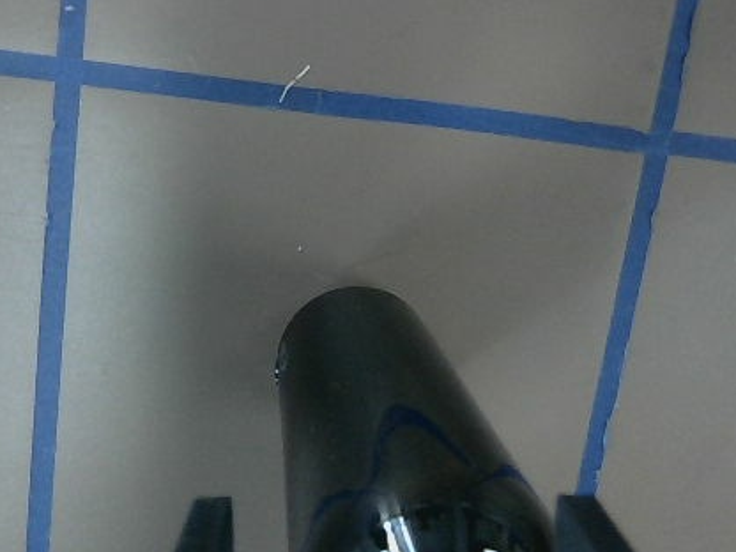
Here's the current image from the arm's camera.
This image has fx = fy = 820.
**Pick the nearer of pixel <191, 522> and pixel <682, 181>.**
pixel <191, 522>

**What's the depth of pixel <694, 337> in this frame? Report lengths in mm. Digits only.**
368

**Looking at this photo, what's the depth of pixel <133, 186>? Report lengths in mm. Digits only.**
327

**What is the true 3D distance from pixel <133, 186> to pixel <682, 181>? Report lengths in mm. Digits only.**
228

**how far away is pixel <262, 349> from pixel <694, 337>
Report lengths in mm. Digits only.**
189

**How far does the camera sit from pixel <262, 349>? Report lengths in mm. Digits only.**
349

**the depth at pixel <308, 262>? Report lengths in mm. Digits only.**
342

